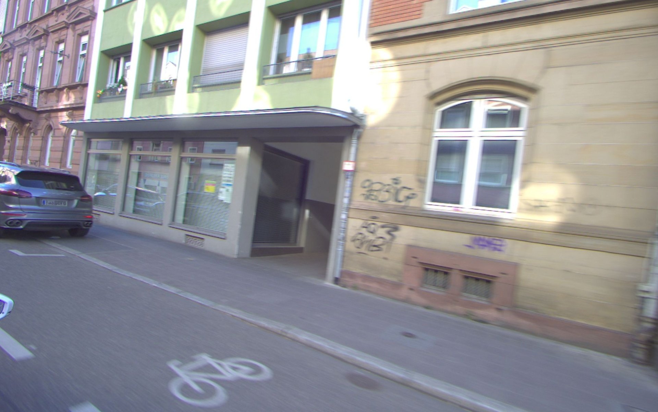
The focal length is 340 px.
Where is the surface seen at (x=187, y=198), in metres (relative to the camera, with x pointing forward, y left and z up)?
(10.68, 4.52, 0.49)

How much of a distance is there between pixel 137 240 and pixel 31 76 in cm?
1411

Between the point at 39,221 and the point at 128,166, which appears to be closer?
the point at 39,221

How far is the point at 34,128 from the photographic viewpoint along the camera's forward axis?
1604 centimetres

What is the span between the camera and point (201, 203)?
10.4 meters

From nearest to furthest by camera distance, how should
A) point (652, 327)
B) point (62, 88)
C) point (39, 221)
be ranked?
point (652, 327) → point (39, 221) → point (62, 88)

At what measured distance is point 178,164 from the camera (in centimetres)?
1034

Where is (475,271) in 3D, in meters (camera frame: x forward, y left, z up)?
(5.75, -2.46, -0.91)

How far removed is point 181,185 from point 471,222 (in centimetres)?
858

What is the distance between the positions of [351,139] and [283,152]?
11.5 feet

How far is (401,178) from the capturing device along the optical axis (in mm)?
6670

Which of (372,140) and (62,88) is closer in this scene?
(372,140)

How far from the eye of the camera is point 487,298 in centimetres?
583

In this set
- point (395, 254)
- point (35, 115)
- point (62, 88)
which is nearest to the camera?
point (395, 254)

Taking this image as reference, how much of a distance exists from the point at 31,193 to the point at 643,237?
11484 millimetres

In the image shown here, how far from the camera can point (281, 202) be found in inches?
601

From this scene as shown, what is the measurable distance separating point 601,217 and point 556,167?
0.95 metres

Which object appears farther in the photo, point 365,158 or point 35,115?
point 35,115

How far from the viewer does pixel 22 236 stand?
8.66m

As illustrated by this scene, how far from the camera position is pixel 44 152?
1586 centimetres

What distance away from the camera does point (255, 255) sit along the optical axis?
30.6ft

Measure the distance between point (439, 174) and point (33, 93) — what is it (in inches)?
812

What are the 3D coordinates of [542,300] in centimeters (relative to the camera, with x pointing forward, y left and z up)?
(528, -331, -127)
